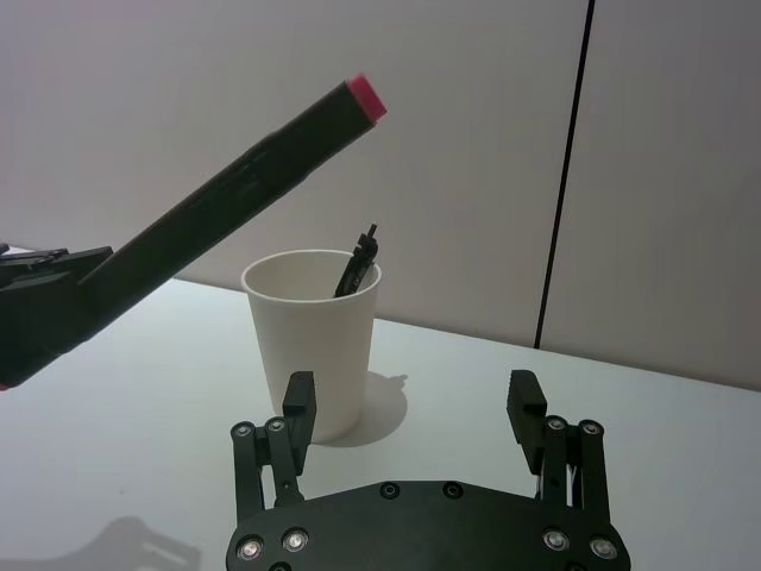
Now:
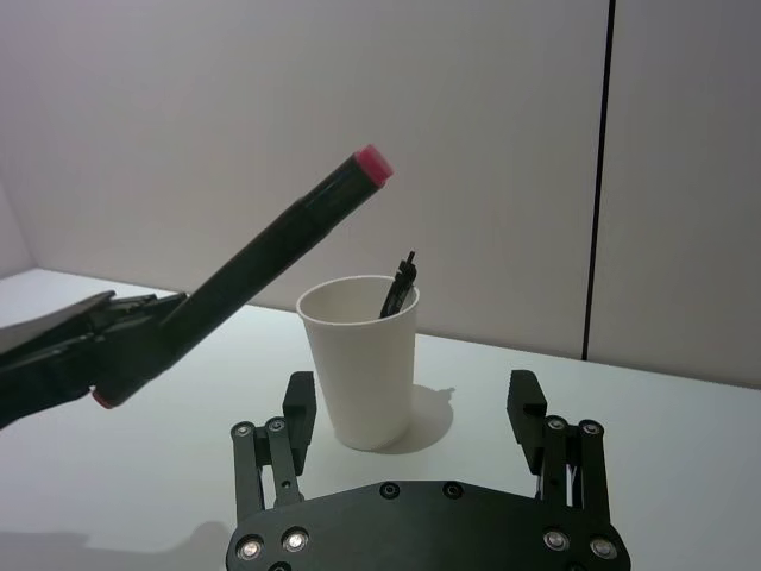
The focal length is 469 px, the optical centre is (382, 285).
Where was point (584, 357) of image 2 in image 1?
[536, 345]
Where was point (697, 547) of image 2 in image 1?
[658, 541]
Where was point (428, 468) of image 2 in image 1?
[382, 462]
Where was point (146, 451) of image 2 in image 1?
[47, 445]
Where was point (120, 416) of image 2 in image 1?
[17, 398]
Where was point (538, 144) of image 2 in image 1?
[508, 119]
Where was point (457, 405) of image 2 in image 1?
[409, 393]
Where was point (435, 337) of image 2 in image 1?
[384, 320]
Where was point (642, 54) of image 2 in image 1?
[623, 32]
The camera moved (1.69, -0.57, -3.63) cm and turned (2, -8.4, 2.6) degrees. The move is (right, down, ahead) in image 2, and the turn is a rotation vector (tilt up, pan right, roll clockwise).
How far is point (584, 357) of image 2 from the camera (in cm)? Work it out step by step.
Same point in image 1: (536, 345)
Lens distortion: small
With the camera's turn undone = (536, 345) rotated by (-2, 8.4, -2.6) degrees = (621, 357)
Shift in x = 621 - 584 = 37 px
Pixels from centre = 621 - 382 = 239 px
Depth = (focal length * move right - pixels from centre * move ahead) / shift = (469 * 1.69 - 239 * (-3.63)) / 37 = (792.61 - (-867.57)) / 37 = 1660.18 / 37 = 44.9 cm
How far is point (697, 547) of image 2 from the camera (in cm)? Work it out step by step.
Same point in image 1: (658, 541)
Lens distortion: small
With the camera's turn undone = (658, 541) rotated by (-2, 8.4, -2.6) degrees = (781, 576)
Shift in x = 781 - 697 = 84 px
Pixels from centre = 781 - 382 = 399 px
Depth = (focal length * move right - pixels from centre * move ahead) / shift = (469 * 1.69 - 399 * (-3.63)) / 84 = (792.61 - (-1448.37)) / 84 = 2240.98 / 84 = 26.7 cm
